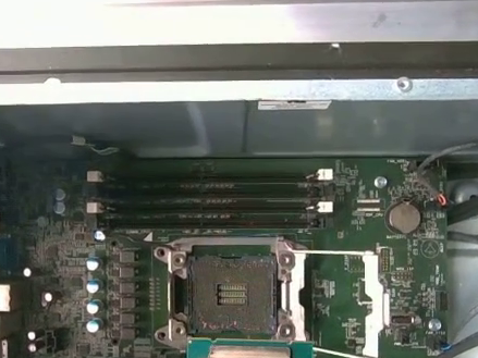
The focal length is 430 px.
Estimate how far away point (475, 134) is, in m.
0.23
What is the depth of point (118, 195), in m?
0.29
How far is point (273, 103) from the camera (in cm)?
18.0
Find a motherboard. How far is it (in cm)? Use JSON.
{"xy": [146, 258], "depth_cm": 29.2}
